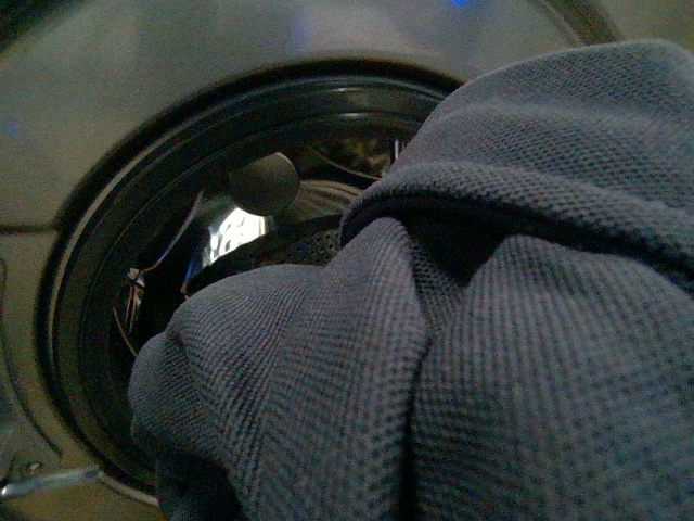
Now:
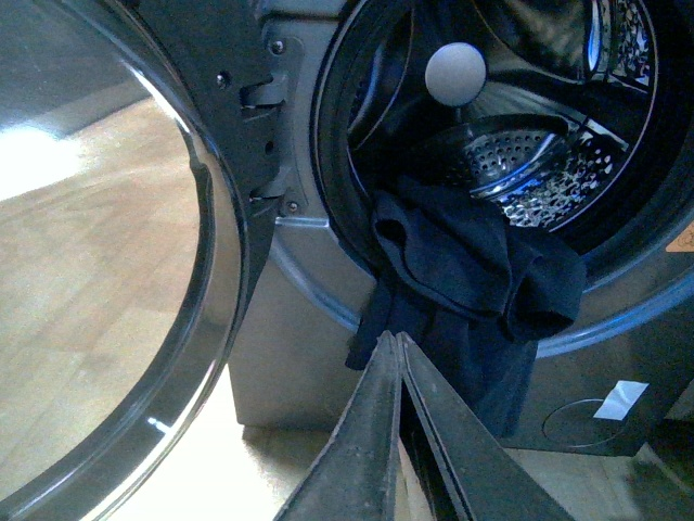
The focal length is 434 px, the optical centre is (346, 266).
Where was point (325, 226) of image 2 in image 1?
[95, 476]
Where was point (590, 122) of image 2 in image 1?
hidden
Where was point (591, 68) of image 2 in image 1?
hidden
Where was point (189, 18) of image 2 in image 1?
out of view
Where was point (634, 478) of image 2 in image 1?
out of view
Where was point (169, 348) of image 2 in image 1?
out of view
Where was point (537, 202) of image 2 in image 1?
hidden
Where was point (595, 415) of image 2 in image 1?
out of view
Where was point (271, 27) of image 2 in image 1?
out of view
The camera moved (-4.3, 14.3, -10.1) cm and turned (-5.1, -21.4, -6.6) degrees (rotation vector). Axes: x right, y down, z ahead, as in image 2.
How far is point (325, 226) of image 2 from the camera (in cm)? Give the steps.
In image 1: (95, 476)
Lens distortion: small
Corrected for the turn = (95, 476) rotated by (5.1, 21.4, 6.6) degrees = (268, 390)
Disparity in y = 390 − 226 = 164 px
Pixels from centre = 390 − 266 = 124 px
Depth = (focal length × move down − pixels from centre × move ahead) / disparity = (434 × 14.3 − 124 × (-10.1)) / 164 = (6206.2 − (-1252.4)) / 164 = 7458.6 / 164 = 45.5 cm
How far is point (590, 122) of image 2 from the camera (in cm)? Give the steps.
In image 1: hidden, so can't triangulate
Estimated depth ≈ 75.0 cm
